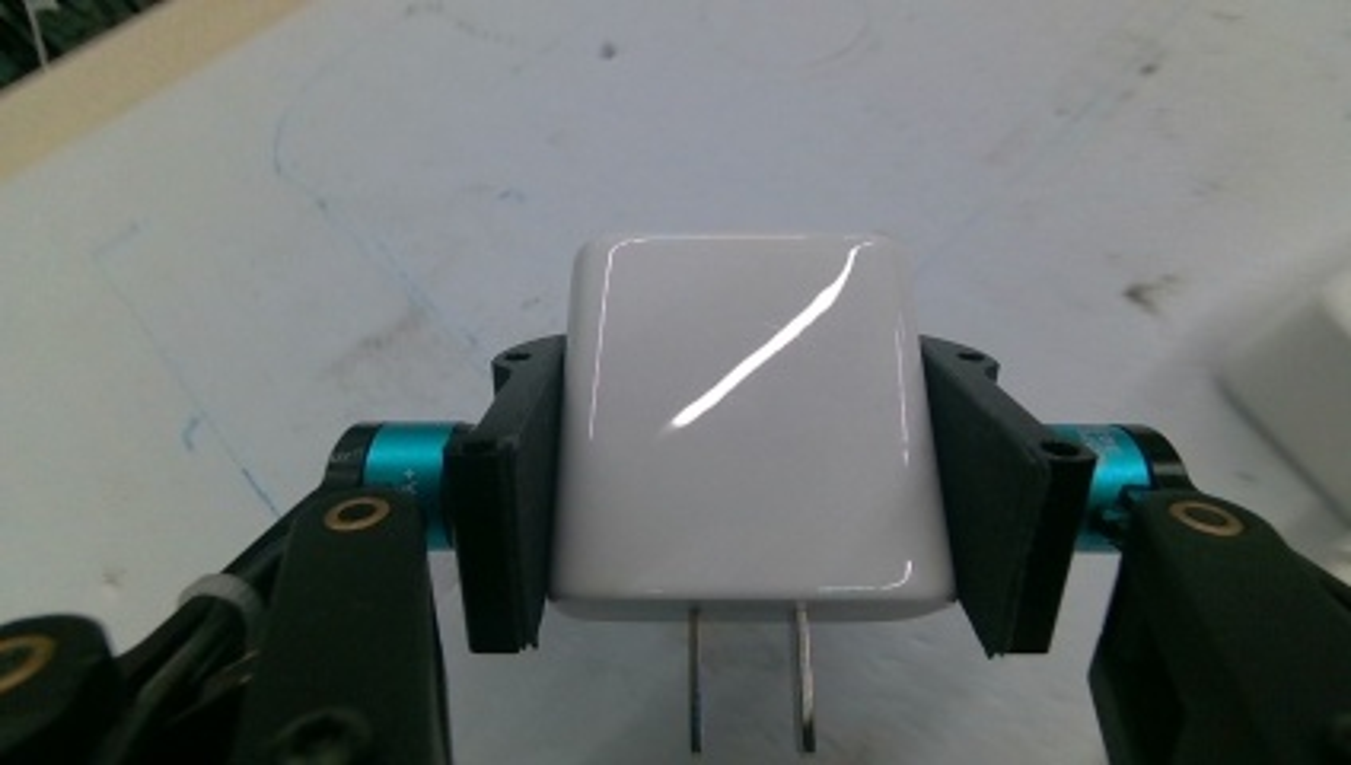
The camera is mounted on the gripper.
the glossy white plug adapter at [753, 502] broader than 76 millimetres
Answer:
no
